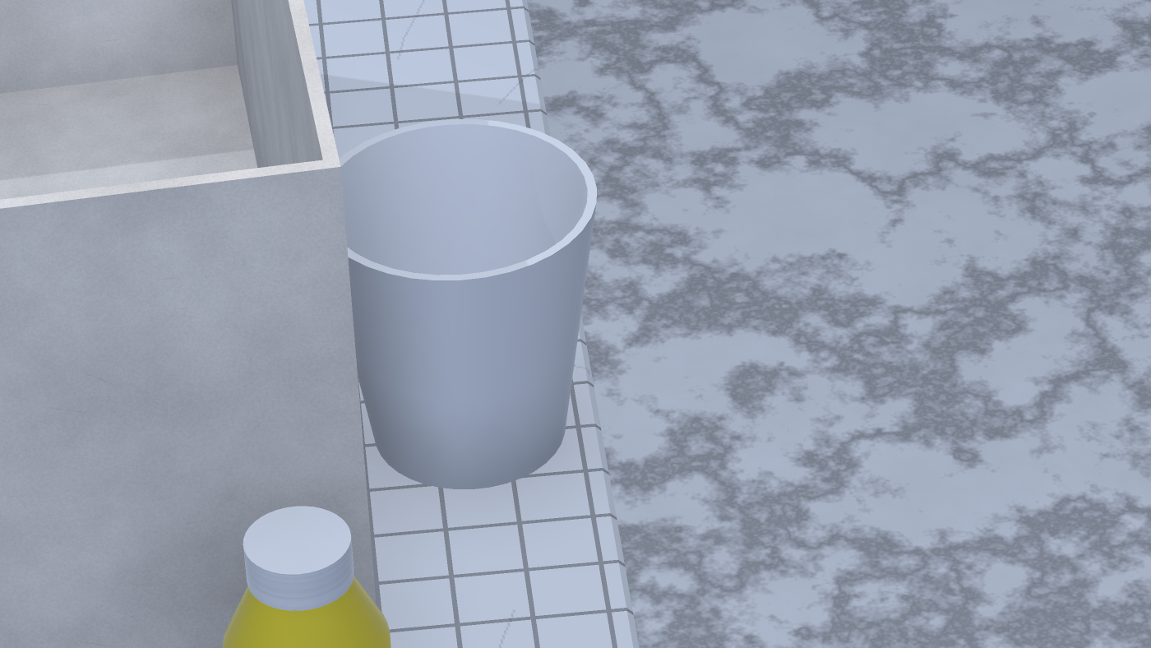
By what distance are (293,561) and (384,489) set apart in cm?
21.5

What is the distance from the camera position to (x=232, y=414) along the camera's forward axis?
120.7 centimetres

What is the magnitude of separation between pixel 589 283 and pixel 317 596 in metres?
1.732

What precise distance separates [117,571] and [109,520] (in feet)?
0.062

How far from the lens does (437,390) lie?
1373mm

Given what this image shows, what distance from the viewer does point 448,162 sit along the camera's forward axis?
4.641ft

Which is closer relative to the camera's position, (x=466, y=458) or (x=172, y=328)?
(x=172, y=328)

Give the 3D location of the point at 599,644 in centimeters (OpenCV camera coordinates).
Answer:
(0.8, 9.9, 134.0)

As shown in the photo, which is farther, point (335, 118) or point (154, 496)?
point (335, 118)

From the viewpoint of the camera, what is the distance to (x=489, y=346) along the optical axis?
1.360 metres

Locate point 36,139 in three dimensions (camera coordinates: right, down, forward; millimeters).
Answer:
(-196, -67, 1573)

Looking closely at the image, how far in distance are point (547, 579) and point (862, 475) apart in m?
1.389

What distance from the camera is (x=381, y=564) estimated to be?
1.375 meters

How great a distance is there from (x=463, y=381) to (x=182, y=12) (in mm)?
281

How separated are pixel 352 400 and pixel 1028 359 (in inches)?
65.42

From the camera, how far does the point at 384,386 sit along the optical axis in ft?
4.541

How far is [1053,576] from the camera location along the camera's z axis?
8.710 ft

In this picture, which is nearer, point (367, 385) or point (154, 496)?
point (154, 496)

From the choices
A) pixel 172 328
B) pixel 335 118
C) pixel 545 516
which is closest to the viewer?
pixel 172 328

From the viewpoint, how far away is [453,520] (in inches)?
54.80

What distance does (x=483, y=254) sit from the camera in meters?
1.430

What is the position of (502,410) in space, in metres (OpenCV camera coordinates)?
(-0.023, 0.028, 1.382)

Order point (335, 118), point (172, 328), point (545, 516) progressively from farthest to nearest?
point (335, 118) → point (545, 516) → point (172, 328)
